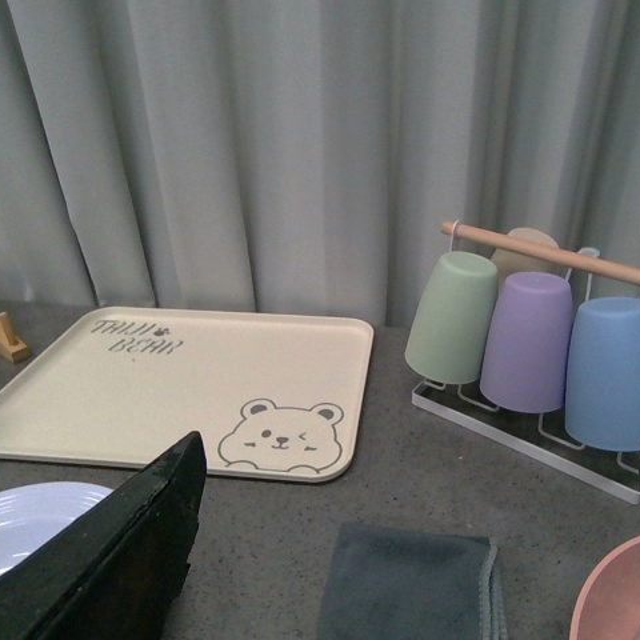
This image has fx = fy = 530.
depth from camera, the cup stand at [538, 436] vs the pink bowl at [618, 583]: farther
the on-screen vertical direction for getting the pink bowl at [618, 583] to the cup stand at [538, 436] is up
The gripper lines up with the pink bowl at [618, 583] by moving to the right.
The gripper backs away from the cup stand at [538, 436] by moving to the left.
